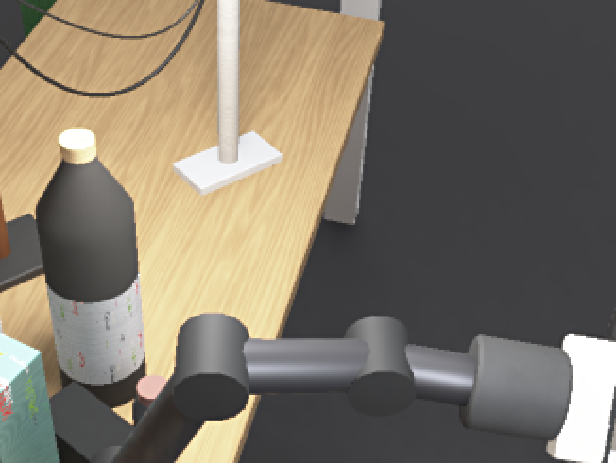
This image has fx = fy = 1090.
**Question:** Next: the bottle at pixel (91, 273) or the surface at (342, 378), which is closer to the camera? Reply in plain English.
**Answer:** Comparing the bottle at pixel (91, 273) with the surface at (342, 378), the nearer to the camera is the surface at (342, 378).

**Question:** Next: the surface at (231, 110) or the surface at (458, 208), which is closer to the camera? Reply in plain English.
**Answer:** Comparing the surface at (231, 110) with the surface at (458, 208), the nearer to the camera is the surface at (231, 110).

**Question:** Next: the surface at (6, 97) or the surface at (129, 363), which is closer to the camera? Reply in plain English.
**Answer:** Comparing the surface at (6, 97) with the surface at (129, 363), the nearer to the camera is the surface at (129, 363).

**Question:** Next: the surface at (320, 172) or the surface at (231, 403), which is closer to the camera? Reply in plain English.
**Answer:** Comparing the surface at (320, 172) with the surface at (231, 403), the nearer to the camera is the surface at (231, 403).

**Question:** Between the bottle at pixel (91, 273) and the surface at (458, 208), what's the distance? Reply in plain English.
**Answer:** From the bottle at pixel (91, 273) to the surface at (458, 208) it is 1.9 meters.

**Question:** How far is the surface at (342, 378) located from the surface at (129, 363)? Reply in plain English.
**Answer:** A string stretched from the surface at (342, 378) to the surface at (129, 363) would measure 0.4 meters.

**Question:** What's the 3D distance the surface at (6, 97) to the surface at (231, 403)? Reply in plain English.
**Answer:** Taking depth into account, the surface at (6, 97) and the surface at (231, 403) are 0.9 meters apart.

